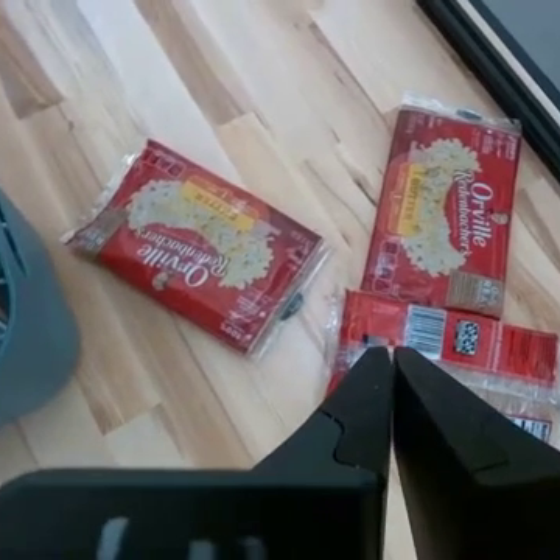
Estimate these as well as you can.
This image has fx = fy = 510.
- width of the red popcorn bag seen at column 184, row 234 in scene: 4.1 inches
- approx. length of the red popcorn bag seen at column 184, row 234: 6.9 inches
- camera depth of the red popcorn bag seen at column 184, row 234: 14.6 inches
